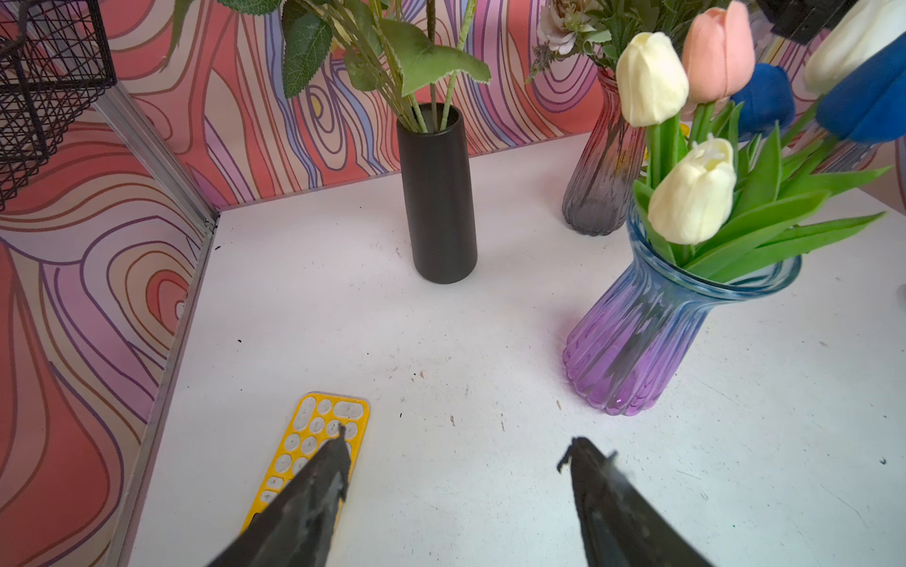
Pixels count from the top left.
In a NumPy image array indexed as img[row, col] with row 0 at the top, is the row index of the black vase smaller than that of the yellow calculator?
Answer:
yes
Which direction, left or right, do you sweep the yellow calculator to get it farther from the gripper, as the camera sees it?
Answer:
left
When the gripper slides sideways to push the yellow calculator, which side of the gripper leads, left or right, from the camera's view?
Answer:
left
